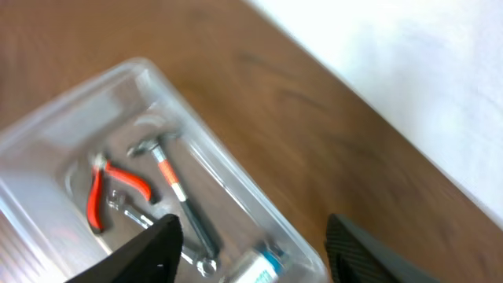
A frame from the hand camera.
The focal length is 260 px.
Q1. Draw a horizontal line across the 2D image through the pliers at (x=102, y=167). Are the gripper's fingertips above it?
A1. No

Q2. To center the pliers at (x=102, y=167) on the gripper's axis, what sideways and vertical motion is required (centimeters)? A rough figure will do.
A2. Left by 20 centimeters / down by 11 centimeters

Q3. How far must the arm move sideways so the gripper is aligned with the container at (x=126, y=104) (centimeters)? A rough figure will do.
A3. Left by 18 centimeters

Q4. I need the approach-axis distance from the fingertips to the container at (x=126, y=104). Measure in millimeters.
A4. 293 millimeters

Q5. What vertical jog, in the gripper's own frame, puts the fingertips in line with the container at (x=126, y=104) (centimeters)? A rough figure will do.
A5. Down by 4 centimeters

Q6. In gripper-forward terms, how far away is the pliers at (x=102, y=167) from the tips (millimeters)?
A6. 227 millimeters

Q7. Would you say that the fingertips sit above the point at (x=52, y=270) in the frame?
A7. Yes

